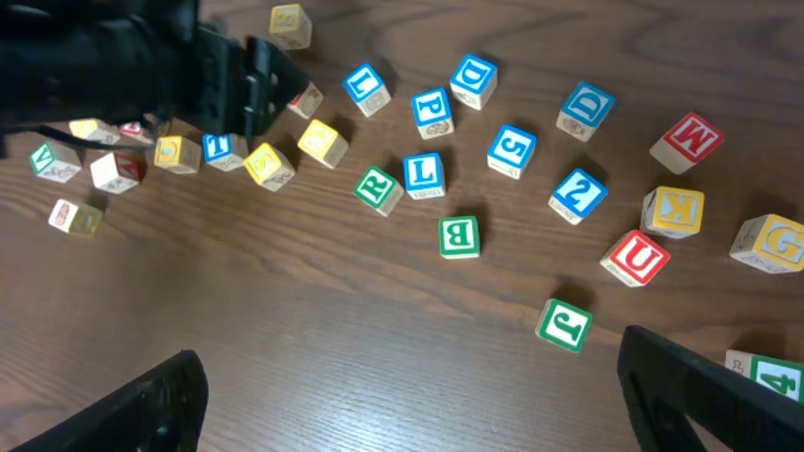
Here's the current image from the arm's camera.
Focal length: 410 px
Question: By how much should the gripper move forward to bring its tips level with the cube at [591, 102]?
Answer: The cube at [591, 102] is 10.1 inches ahead.

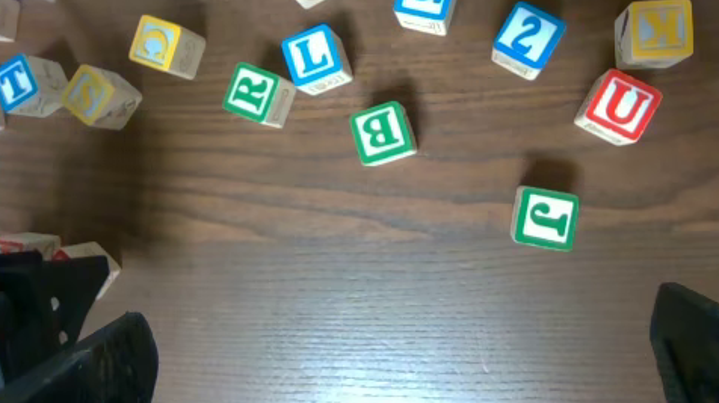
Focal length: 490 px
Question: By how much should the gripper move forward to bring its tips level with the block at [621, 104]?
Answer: The block at [621, 104] is 6.9 inches ahead.

